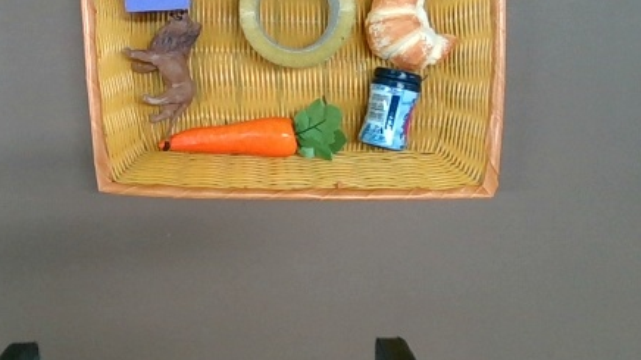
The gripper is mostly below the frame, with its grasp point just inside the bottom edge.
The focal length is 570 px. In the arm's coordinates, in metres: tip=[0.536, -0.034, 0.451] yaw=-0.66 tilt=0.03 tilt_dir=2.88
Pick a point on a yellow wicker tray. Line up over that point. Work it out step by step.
Yellow wicker tray: pixel (108, 83)
Where the gripper would land: (244, 147)
Offset right in the picture ≈ -0.131 m
Offset up in the picture ≈ 0.068 m
Picture right, in the arm's axes = (cos(yaw), sin(yaw)) = (cos(-0.66), sin(-0.66)) = (0.790, -0.613)
Picture up, in the arm's axes = (-sin(yaw), cos(yaw)) = (0.613, 0.790)
Move = offset right × picture right + offset up × picture up = -0.131 × (0.790, -0.613) + 0.068 × (0.613, 0.790) = (-0.062, 0.134) m
Target = tip + move = (0.536, -0.034) + (-0.062, 0.134) = (0.474, 0.100) m
Length of the move = √((-0.062)² + 0.134²) = 0.148 m
Lined up before the move (within 0.02 m)? 0.148 ≥ 0.02, so no
